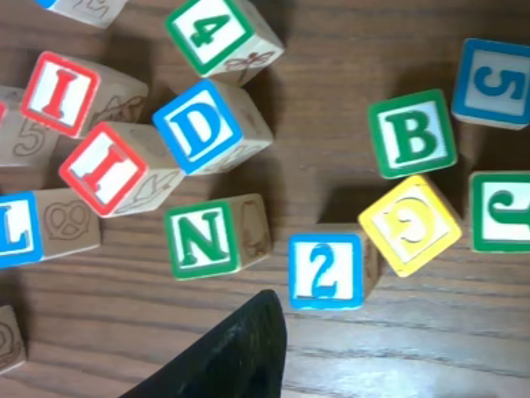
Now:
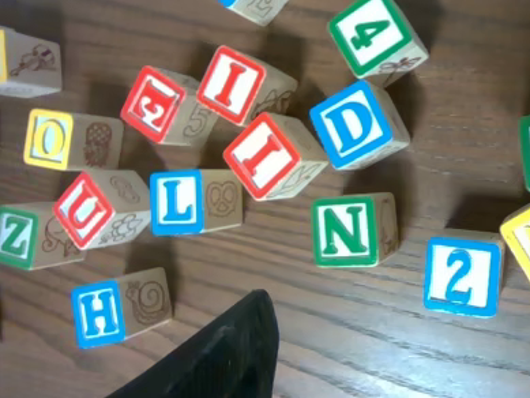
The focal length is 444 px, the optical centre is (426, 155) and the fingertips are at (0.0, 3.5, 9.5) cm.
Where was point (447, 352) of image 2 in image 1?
[330, 349]
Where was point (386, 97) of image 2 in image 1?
[241, 95]
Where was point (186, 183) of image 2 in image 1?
[18, 208]
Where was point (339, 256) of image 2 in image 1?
[199, 266]
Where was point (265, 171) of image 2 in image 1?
[109, 185]
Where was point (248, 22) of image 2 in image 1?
[81, 24]
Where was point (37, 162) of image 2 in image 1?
out of view
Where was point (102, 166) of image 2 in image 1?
out of view
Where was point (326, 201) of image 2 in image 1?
[179, 209]
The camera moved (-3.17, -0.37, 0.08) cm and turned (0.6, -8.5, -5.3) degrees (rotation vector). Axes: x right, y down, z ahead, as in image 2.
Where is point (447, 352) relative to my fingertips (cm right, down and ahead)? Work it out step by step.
In image 1: (330, 349)
Lens distortion: small
Corrected for the turn = (330, 349) rotated by (-0.6, 8.5, 5.3) degrees = (380, 343)
Parallax in x = 380 - 447 = -67 px
Pixels from centre = 380 - 426 = -46 px
Depth = (focal length * move right - pixels from centre * move ahead) / parallax = (444 * (-3.17) - (-46) * 0.08) / (-67) = (-1407.48 - (-3.68)) / (-67) = -1403.8 / (-67) = 21.0 cm
Right of the camera = (x - centre x) * depth / focal length = (447 - 426) * 21.0 / 444 = 1.0 cm
Down from the camera = (y - centre y) * depth / focal length = (352 - 155) * 21.0 / 444 = 9.3 cm
Offset = (right, down, depth) - fingertips = (1.0, 9.3, 21.0) - (0.0, 3.5, 9.5) = (1.0, 5.8, 11.5) cm
Would closing now pinch that exact spot? no
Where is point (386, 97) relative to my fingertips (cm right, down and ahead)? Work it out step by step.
In image 1: (241, 95)
Lens distortion: small
Corrected for the turn = (241, 95) rotated by (-0.6, 8.5, 5.3) degrees = (320, 89)
Parallax in x = 320 - 386 = -66 px
Pixels from centre = 320 - 426 = -106 px
Depth = (focal length * move right - pixels from centre * move ahead) / parallax = (444 * (-3.17) - (-106) * 0.08) / (-66) = (-1407.48 - (-8.48)) / (-66) = -1399 / (-66) = 21.2 cm
Right of the camera = (x - centre x) * depth / focal length = (386 - 426) * 21.2 / 444 = -1.9 cm
Down from the camera = (y - centre y) * depth / focal length = (97 - 155) * 21.2 / 444 = -2.8 cm
Offset = (right, down, depth) - fingertips = (-1.9, -2.8, 21.2) - (0.0, 3.5, 9.5) = (-1.9, -6.3, 11.7) cm
Would closing now pinch that exact spot? no
